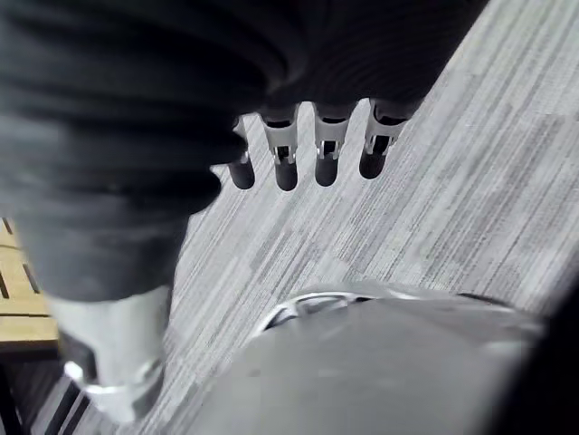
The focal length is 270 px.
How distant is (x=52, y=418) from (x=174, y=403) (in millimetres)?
558

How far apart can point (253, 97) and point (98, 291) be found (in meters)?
0.057

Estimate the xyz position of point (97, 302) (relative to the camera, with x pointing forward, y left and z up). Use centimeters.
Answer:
(6.3, 4.3, -1.7)

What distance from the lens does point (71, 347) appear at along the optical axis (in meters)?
0.065

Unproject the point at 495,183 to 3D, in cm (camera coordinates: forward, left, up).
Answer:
(54.8, -42.8, 8.9)

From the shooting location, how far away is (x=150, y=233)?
0.206 ft

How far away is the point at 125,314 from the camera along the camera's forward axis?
67mm

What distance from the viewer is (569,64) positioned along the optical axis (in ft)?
1.769

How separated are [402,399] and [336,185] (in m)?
0.595

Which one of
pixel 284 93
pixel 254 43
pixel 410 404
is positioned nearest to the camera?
pixel 254 43

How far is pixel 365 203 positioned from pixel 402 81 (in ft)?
1.967

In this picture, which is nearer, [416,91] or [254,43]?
[254,43]

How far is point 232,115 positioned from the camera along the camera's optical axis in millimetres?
62

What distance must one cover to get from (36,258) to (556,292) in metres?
0.673

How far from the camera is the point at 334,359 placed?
0.614 feet

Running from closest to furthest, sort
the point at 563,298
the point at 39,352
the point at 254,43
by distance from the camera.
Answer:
the point at 254,43
the point at 563,298
the point at 39,352

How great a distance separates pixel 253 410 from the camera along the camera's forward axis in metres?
0.167

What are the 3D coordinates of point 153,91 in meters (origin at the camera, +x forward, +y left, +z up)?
(0.049, 0.023, 0.025)

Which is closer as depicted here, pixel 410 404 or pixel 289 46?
pixel 289 46

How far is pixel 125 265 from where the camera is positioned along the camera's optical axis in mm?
63

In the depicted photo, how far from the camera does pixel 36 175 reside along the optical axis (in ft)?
0.168

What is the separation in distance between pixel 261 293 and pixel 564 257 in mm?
610

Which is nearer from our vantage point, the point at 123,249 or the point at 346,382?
the point at 123,249
